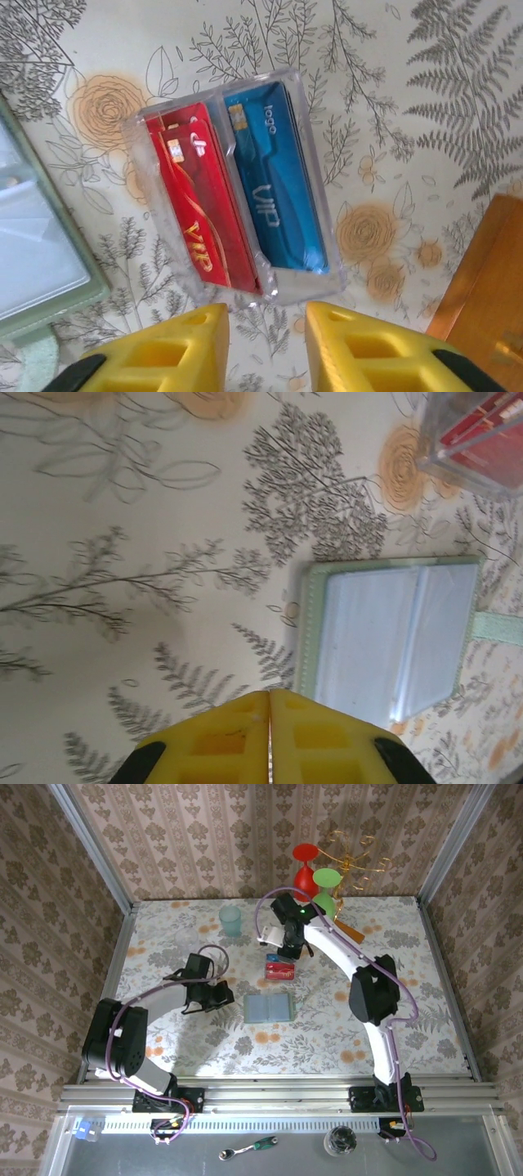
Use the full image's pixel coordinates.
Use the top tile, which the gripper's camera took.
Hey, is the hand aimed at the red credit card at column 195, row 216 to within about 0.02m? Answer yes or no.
no
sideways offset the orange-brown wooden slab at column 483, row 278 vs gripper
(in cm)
Approximately 16cm right.
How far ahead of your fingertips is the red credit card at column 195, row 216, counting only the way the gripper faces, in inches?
3in along the approach axis.
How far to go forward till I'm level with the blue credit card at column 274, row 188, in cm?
7cm along the approach axis.
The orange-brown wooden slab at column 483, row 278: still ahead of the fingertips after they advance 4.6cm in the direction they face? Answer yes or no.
yes
